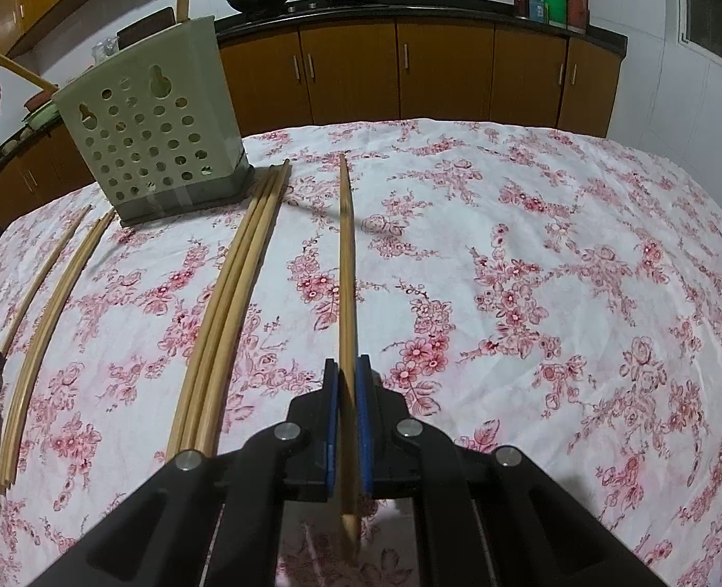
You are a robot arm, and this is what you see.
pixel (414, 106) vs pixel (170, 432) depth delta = 108.9 cm.
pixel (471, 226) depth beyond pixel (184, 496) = 14.3 cm.
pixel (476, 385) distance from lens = 12.5 cm.
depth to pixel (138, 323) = 15.6 cm.
